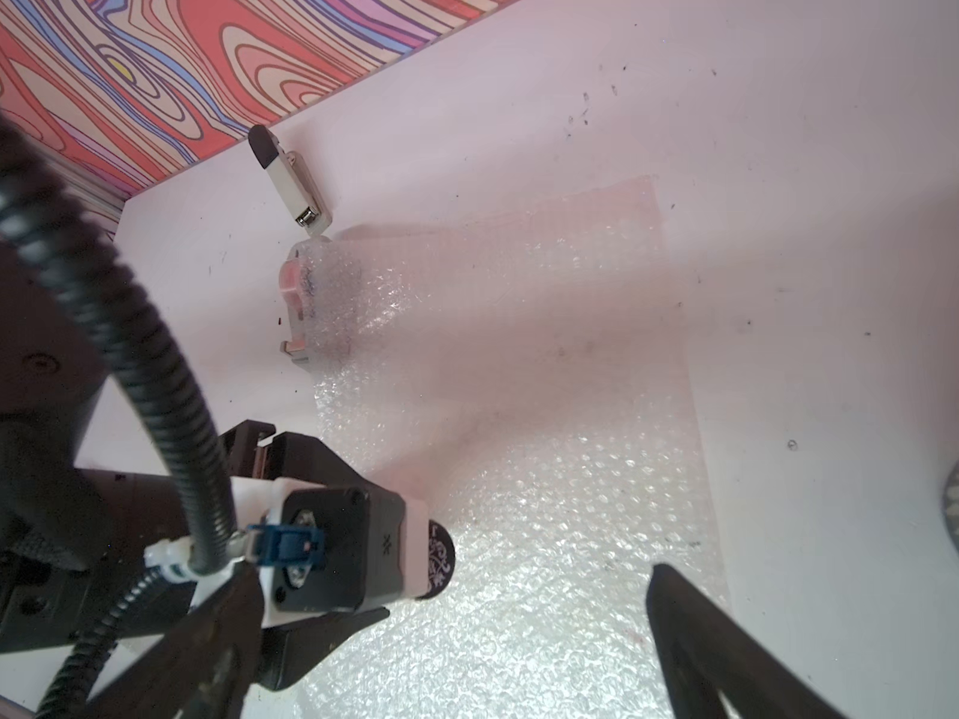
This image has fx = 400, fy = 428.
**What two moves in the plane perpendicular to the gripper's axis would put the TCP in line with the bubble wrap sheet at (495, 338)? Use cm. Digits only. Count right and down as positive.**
+2.5, +4.7

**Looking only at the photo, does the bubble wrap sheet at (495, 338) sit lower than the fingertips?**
no

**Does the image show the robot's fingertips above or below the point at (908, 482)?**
below

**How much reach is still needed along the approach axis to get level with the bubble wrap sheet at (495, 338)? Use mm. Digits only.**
245

